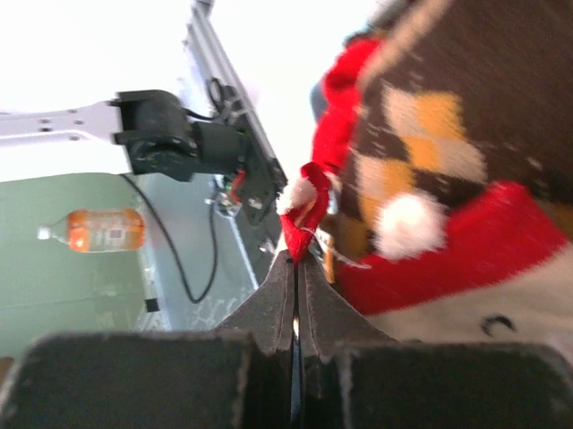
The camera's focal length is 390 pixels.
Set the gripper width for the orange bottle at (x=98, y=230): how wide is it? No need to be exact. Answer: I'd put it at 0.09 meters.
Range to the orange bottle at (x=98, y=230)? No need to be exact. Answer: The depth is 0.81 meters.
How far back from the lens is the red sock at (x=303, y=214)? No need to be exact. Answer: Around 0.13 meters.
